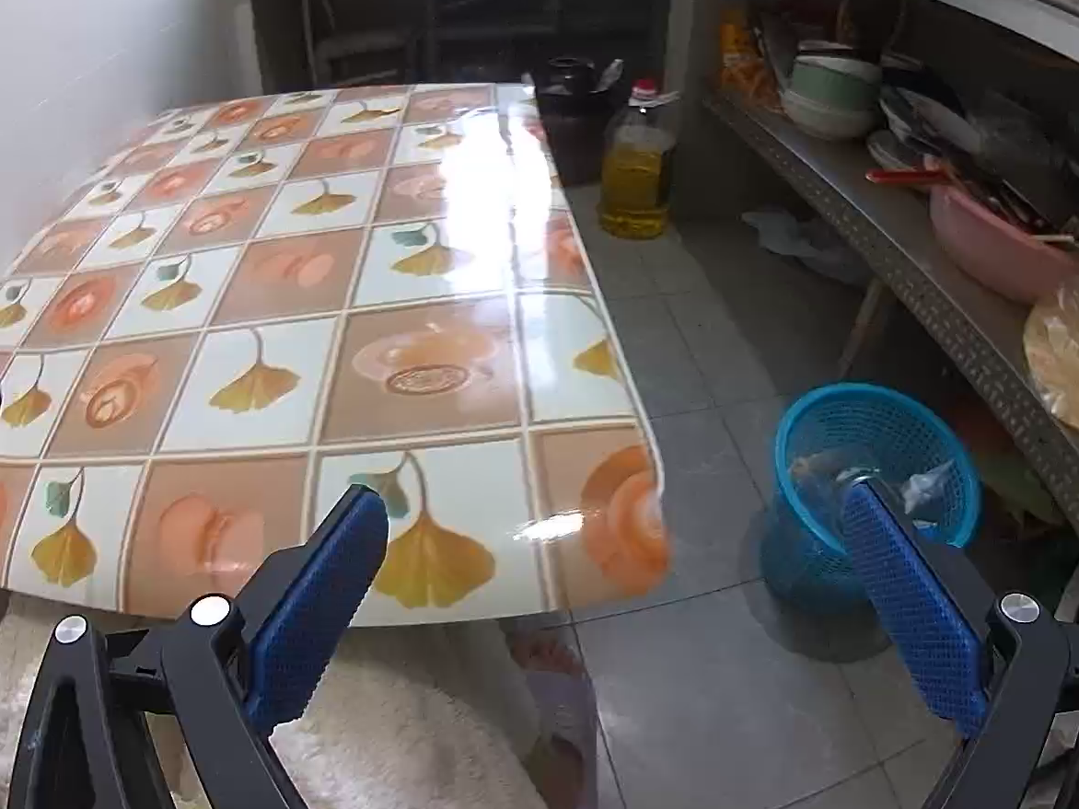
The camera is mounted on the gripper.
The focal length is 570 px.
With pixel columns counted from the left edge, is the centre column minus the pink bowl @ (988, 247)'s column negative or positive?
Answer: Negative.
In a selfie-style mirrored version of this photo, is the blue plastic basket @ (804, 559) on the left side?
Answer: Yes.
To move the pink bowl @ (988, 247) away from the middle of the image, do I slide it left or right?
Answer: Right.
